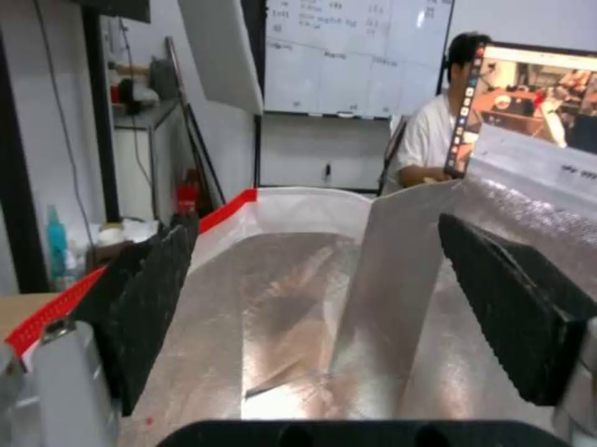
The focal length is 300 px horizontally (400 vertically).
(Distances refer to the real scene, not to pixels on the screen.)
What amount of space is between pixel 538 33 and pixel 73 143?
3821mm

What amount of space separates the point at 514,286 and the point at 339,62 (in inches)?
109.45

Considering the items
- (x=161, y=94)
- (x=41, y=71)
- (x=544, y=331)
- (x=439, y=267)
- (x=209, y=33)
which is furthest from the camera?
(x=161, y=94)

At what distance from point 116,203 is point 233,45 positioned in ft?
2.43

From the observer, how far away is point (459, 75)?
176.1 centimetres

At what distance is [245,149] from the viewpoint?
9.486 ft

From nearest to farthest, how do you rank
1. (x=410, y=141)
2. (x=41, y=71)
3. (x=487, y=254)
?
(x=487, y=254), (x=41, y=71), (x=410, y=141)

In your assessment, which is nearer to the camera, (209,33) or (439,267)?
(439,267)

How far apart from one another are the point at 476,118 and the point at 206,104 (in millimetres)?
2233

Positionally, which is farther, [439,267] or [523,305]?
[439,267]

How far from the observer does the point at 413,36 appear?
274.3 cm

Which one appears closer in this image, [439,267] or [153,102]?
[439,267]

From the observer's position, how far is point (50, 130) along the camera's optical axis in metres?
0.94

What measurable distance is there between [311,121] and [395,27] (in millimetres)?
953

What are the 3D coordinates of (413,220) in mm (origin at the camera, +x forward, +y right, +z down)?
(254, 95, 0)

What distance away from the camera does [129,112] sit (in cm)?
166.6

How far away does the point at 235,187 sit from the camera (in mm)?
2973

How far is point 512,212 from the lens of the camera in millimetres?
225

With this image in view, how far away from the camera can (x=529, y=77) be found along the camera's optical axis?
3.368 feet

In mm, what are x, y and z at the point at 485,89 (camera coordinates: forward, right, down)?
(1088, 669, -355)

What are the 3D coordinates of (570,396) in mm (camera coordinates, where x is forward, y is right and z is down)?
(73, 65, 32)

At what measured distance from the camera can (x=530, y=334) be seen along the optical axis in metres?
0.08

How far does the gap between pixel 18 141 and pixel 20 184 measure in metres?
0.07
